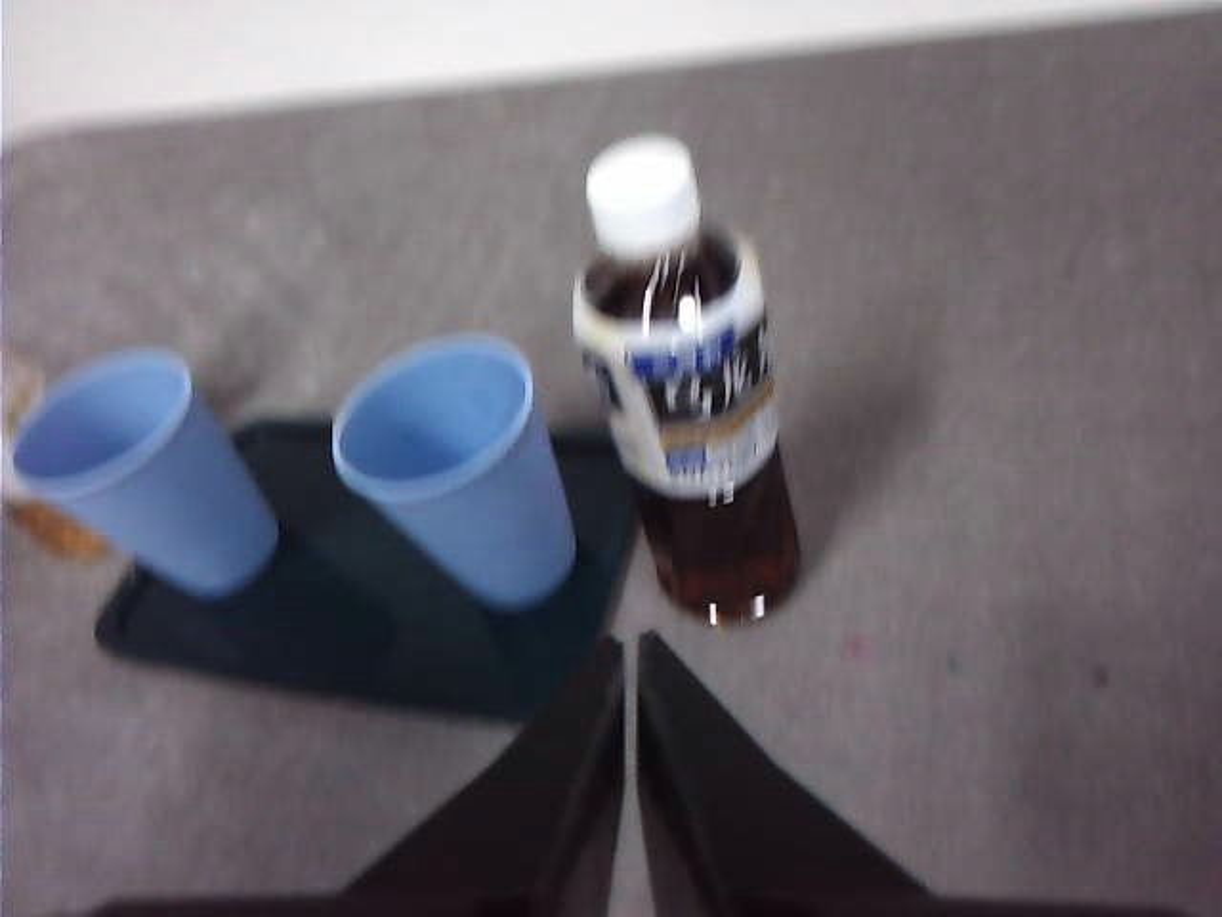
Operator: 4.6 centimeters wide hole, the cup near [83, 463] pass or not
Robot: no
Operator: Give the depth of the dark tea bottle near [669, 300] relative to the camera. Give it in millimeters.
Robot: Roughly 250 millimeters from the viewpoint.
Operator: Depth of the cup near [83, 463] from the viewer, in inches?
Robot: Depth: 15.9 inches.
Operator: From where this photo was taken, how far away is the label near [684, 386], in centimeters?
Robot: I'd estimate 26.2 centimeters.
